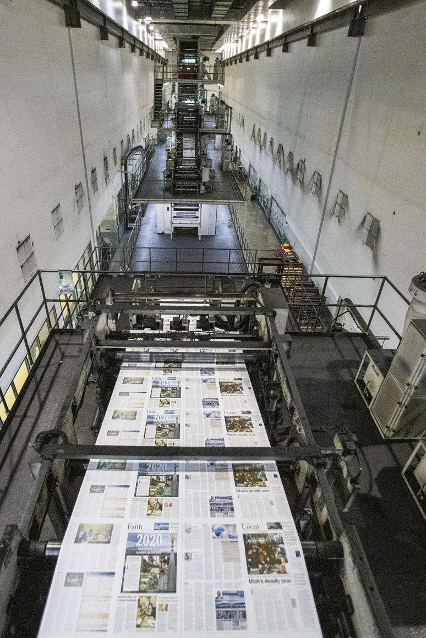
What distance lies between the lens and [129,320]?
565 cm

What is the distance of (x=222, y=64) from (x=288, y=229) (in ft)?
92.9

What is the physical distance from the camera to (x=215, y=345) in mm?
3768

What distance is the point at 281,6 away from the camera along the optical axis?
44.2 feet

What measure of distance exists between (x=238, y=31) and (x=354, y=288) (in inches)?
860

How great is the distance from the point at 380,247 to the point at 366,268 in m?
0.67

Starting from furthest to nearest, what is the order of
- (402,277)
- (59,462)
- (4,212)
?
(402,277), (4,212), (59,462)

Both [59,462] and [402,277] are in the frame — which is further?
[402,277]

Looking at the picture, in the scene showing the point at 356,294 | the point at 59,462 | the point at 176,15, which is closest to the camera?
the point at 59,462

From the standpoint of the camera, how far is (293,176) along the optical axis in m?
12.9

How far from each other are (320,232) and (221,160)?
9.88 metres

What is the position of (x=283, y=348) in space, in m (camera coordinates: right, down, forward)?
(0.67, 0.29, 3.61)

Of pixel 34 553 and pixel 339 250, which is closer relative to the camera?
pixel 34 553

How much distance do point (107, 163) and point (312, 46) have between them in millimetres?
6912

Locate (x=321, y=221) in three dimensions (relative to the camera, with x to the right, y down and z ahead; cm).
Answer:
(284, -255, 990)

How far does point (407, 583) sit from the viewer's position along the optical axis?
3.24 m

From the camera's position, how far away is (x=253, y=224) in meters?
17.2

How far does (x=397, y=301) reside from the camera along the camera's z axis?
628 cm

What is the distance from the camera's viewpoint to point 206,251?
46.5 feet

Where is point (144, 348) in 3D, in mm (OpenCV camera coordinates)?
(-742, 325, 3923)

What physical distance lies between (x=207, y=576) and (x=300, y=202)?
11579mm

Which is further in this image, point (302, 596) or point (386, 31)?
point (386, 31)

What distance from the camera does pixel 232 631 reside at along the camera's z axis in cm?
189
